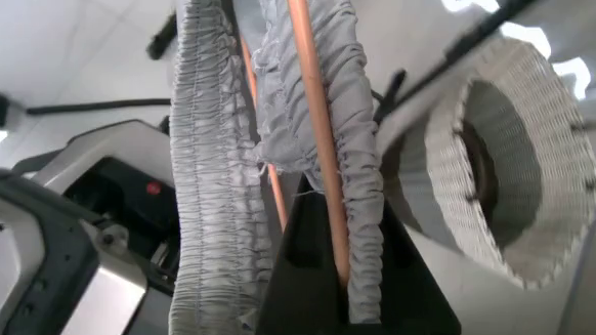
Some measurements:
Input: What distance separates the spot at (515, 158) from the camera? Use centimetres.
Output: 91.0 cm
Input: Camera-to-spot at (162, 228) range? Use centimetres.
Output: 77.3 cm
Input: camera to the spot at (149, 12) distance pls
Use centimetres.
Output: 109.6 cm
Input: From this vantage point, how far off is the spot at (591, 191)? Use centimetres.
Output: 70.0 cm
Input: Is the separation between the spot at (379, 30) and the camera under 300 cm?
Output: Yep
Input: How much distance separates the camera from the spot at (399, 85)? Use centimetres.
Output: 115.9 cm
